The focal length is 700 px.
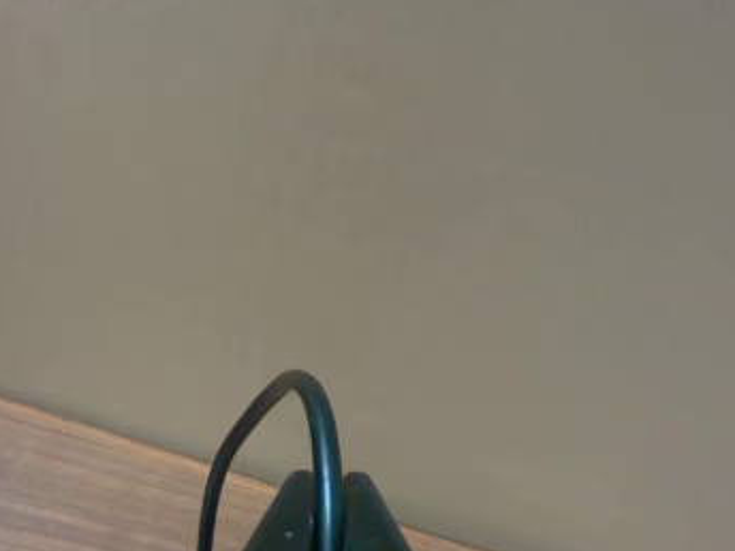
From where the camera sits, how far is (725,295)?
0.52 meters

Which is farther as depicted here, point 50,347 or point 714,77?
point 50,347

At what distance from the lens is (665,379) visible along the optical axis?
1.858 ft

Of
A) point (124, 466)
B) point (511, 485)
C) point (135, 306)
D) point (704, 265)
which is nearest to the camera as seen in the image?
point (704, 265)

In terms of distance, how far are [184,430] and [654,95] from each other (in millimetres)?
471

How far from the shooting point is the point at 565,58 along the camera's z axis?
44.2 centimetres

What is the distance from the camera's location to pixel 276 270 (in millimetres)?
534

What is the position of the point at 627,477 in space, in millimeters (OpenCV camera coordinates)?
(229, 179, 626)

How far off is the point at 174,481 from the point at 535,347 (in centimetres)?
33.1

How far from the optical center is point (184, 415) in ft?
2.03

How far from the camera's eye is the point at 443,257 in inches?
20.47

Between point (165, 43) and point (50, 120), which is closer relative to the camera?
point (165, 43)

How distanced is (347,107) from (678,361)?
0.33 meters

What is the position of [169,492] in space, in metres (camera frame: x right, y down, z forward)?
(-0.171, 0.187, 0.594)

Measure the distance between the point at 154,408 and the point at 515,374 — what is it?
1.043 feet

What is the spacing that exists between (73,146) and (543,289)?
362 millimetres

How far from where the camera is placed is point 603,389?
576 mm

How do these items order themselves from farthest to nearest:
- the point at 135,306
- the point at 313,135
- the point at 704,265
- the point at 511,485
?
the point at 511,485 > the point at 135,306 > the point at 704,265 > the point at 313,135

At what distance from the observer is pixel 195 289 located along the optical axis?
54.9 cm

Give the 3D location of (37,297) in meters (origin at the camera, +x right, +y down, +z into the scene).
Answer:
(-0.274, 0.019, 0.562)

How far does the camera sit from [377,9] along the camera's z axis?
431 millimetres

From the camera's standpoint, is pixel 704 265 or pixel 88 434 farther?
pixel 88 434

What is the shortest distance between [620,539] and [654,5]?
0.48 metres
